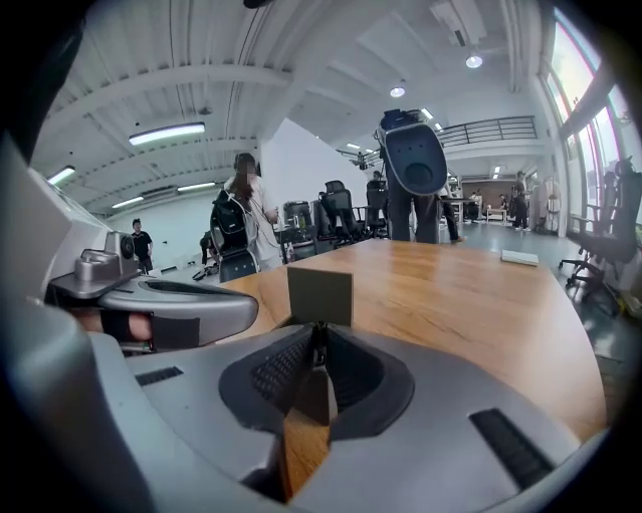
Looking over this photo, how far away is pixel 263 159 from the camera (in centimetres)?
266.5

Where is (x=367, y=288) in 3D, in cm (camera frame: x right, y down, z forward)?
(13.1, 9.2, 41.6)

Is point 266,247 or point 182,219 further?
point 182,219

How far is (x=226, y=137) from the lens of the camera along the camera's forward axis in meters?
2.26

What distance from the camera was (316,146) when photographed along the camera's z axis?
12.107 ft

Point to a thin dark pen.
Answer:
(319, 339)

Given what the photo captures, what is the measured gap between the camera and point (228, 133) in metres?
2.15

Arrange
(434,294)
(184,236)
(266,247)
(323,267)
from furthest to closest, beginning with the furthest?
(184,236) → (266,247) → (323,267) → (434,294)

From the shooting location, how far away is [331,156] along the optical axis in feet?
13.34

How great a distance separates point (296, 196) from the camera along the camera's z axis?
3.36m

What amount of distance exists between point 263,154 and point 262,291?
10.638ft

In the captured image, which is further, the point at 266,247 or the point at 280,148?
the point at 280,148

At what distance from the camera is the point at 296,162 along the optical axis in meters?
3.27

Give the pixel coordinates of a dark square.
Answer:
(319, 293)

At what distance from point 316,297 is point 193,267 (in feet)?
21.28

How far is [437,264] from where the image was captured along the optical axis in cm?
48.3

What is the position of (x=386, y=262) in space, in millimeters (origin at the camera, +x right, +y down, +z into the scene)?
(266, 25, 589)

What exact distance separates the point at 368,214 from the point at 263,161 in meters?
2.33

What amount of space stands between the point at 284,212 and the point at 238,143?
1838mm
